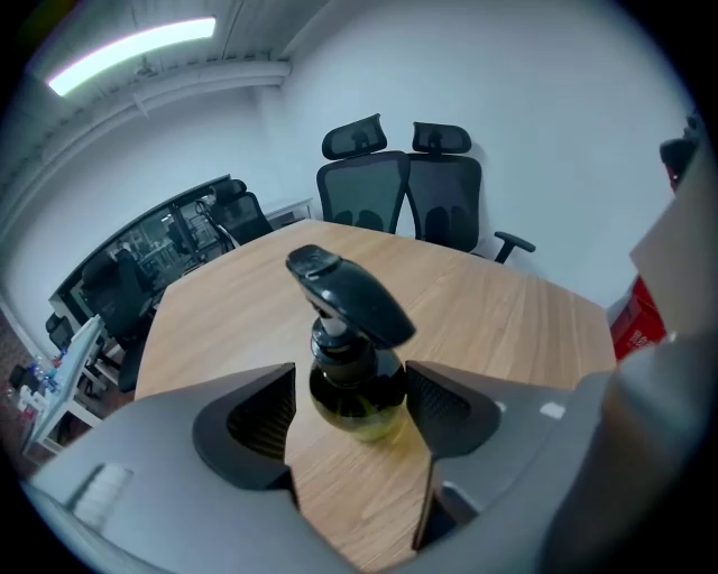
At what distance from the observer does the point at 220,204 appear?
93.6cm

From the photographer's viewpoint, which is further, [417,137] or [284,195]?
[284,195]

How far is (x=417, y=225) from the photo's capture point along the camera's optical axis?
77.6 cm

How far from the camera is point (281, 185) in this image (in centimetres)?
199.9

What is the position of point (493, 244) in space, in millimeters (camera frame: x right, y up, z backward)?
(843, 254, -864)

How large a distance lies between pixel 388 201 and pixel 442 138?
0.493 metres

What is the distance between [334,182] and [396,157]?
0.303 m

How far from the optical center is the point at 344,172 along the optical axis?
64.8 cm

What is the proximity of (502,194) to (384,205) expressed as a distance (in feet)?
2.333

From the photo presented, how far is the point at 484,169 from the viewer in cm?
68.4

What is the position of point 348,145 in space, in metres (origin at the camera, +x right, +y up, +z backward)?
(-0.034, 0.588, -0.585)

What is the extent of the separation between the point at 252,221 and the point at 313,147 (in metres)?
1.005

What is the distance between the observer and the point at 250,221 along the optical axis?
1154mm

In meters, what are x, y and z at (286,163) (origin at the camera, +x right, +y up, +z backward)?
(-0.868, 1.532, -1.745)

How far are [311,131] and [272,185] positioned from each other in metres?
0.925

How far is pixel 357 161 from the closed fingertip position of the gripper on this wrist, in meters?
0.749

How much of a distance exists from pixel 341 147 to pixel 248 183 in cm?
183.7

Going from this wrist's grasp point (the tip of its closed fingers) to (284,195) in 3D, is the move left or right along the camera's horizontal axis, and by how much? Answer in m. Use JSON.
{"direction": "left", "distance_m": 1.017}

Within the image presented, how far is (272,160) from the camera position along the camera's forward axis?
1770 mm

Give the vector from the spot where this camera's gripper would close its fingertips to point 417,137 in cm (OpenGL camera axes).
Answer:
(27.5, 74.2, -49.7)

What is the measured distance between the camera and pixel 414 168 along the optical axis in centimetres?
65.9

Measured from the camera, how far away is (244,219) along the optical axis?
1107mm
